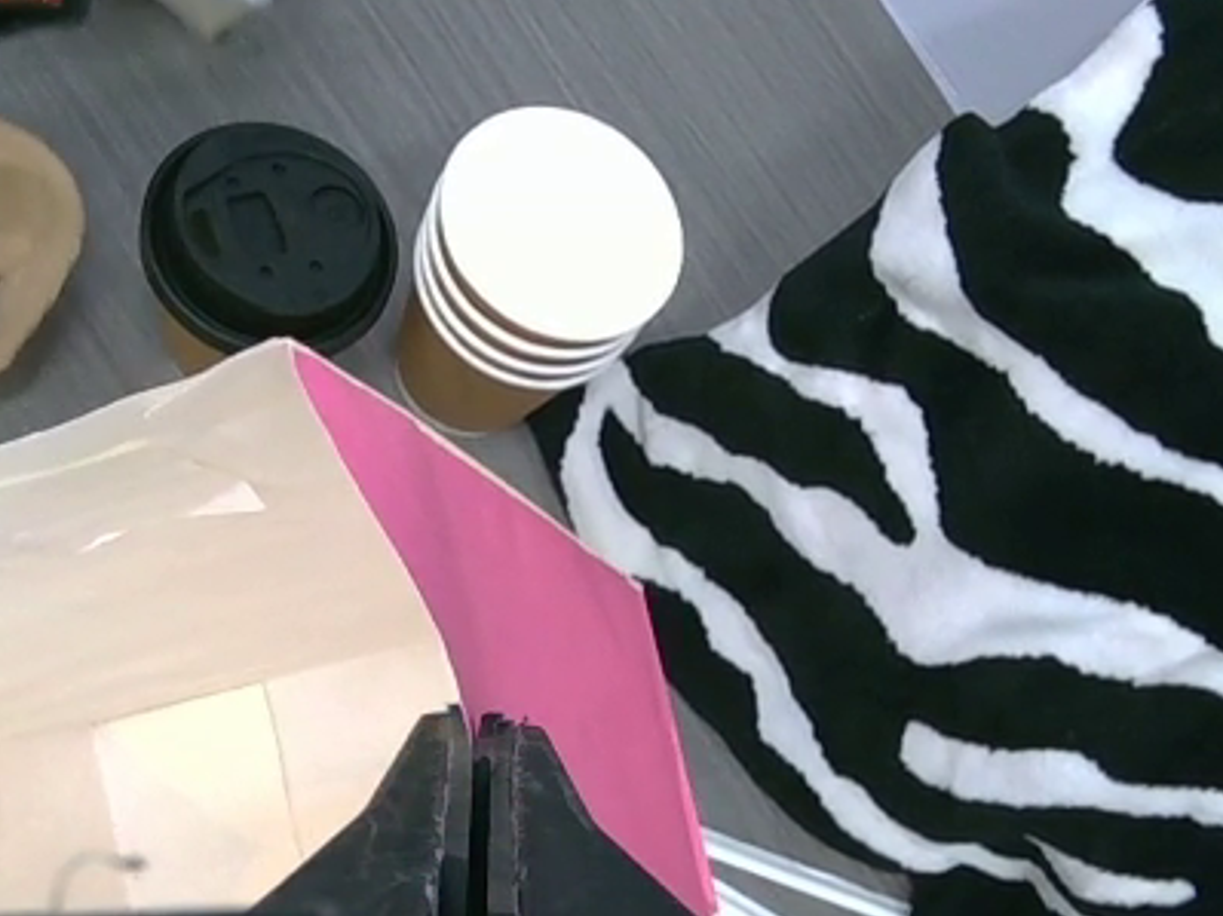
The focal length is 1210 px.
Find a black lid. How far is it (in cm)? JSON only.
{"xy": [265, 234], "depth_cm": 40.7}
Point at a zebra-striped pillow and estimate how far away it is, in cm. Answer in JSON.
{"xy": [1052, 540], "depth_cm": 42.3}
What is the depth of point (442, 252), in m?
0.40
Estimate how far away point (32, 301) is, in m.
0.45
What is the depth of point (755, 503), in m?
0.49
